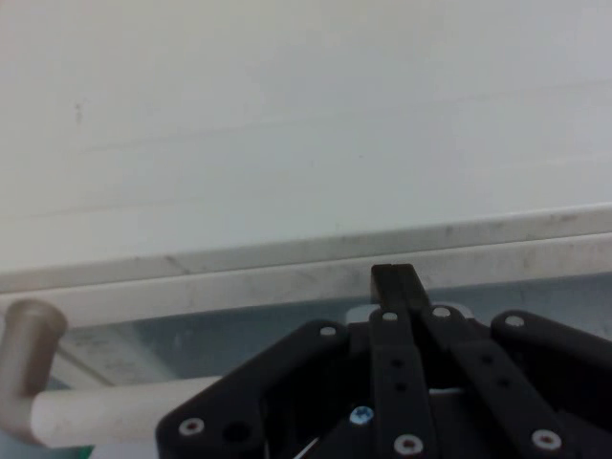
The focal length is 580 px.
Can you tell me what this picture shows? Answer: A black robot gripper is in front of a white surface with a scuffed edge, with a pale handle-like bar with a grey end below it.
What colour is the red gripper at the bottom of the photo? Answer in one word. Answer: Black
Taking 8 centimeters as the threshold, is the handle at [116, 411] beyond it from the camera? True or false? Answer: True
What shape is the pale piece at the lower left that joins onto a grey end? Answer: It is a straight, rounded bar like a cylinder.
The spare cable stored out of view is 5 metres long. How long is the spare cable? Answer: 5 metres
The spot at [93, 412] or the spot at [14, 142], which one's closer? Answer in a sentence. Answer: Between the spot at [14, 142] and the spot at [93, 412], the one that comes first in depth is the spot at [93, 412].
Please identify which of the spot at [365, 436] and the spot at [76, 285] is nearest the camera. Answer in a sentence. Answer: Comparing how far the spot at [365, 436] and the spot at [76, 285] are from the camera, the nearer is the spot at [365, 436].
